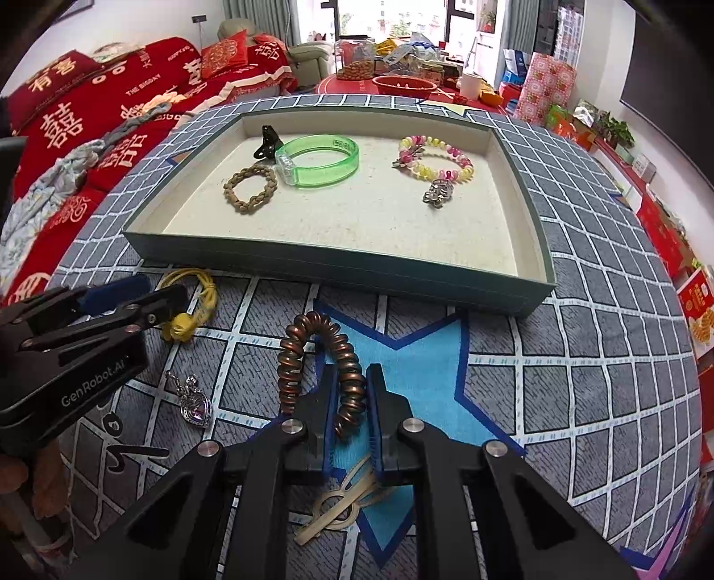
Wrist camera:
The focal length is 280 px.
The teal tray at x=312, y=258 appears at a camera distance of 0.136 metres.
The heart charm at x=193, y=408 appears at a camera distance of 0.119 metres.
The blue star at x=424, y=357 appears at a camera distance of 0.134 metres.
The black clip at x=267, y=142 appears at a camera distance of 0.220 metres.
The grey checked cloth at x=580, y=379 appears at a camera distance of 0.119 metres.
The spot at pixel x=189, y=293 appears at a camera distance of 0.161 metres.
